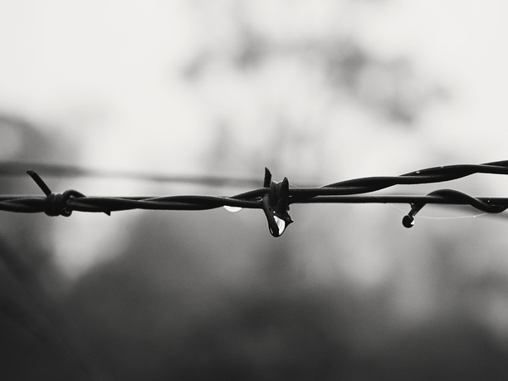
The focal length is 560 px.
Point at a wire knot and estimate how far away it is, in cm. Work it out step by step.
Position in the image: (55, 198)
Endpoints: (26, 172), (109, 214)
Size in the image = √((109 − 26)² + (214 − 172)²) = 93 px
Real size ≈ 3.4 cm
Distance = focal length × real size / size in the image = 560 × 3.4 / 93 = 20.5 cm
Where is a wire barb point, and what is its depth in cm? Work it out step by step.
Position in the image: (276, 205)
Endpoints: (269, 170), (278, 236)
Size in the image = √((278 − 269)² + (236 − 170)²) = 67 px
Real size ≈ 2.3 cm
Distance = focal length × real size / size in the image = 560 × 2.3 / 67 = 19.2 cm
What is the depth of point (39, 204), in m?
0.21
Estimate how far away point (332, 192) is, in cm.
19.5
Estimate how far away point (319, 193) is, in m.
0.20
